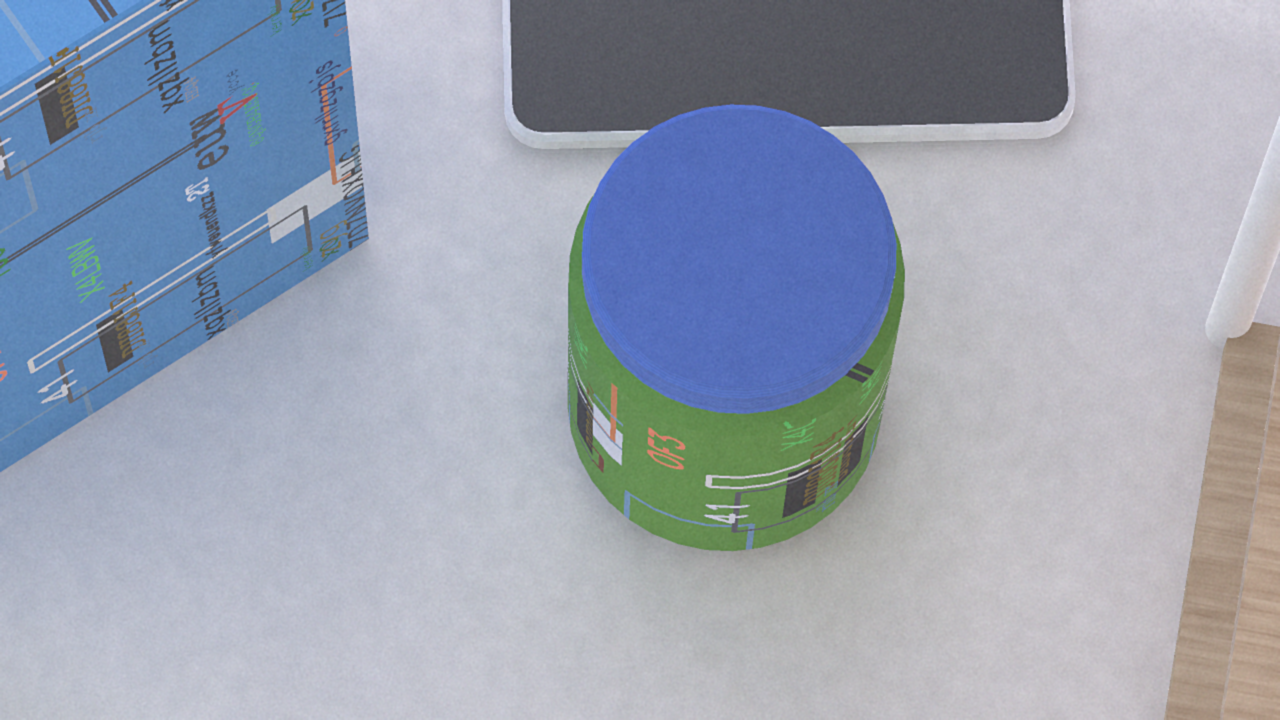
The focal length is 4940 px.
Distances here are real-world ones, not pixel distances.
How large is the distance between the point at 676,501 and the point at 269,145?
0.447 feet

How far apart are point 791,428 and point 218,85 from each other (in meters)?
0.16

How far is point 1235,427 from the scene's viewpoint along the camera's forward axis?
127.3 cm

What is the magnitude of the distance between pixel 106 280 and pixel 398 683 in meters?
0.13

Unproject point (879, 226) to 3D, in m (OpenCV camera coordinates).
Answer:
(0.057, -0.032, 1.174)

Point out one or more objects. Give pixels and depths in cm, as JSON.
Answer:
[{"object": "jar", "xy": [732, 327], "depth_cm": 116.5}]

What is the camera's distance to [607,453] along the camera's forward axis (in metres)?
1.23

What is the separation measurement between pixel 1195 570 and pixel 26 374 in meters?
0.30

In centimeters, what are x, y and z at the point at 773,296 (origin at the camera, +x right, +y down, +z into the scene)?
(3.2, -1.5, 116.7)

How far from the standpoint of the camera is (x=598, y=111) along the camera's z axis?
1300mm

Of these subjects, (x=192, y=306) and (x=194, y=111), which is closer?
(x=194, y=111)

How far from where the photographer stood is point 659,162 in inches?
46.40

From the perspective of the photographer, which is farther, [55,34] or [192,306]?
[192,306]

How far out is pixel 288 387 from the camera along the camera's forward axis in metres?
1.28

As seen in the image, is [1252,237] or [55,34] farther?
[1252,237]

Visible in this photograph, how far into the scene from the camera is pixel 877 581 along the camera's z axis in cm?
126.6

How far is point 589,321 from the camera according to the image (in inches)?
46.57

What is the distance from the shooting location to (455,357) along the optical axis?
128.5 centimetres
